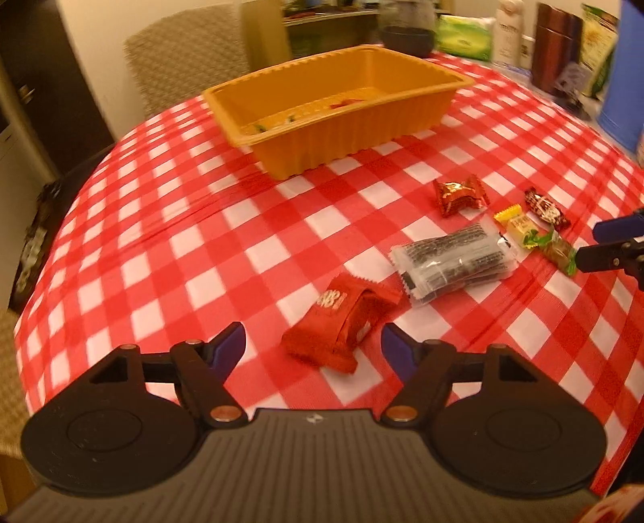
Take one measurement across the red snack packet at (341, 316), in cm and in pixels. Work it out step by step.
True span ≈ 6.0 cm
Opposite edges: (312, 363), (365, 280)
Span in pixels = √((365 − 312)² + (363 − 280)²) = 98 px
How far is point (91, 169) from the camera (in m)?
2.128
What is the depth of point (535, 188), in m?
0.239
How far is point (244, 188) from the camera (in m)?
0.280
